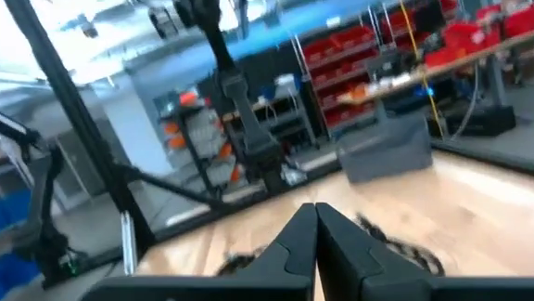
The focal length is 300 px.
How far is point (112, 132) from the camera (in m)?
4.595
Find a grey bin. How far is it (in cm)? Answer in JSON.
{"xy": [385, 150], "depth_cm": 60.1}
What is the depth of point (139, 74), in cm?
446.8
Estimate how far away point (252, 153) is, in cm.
72.3
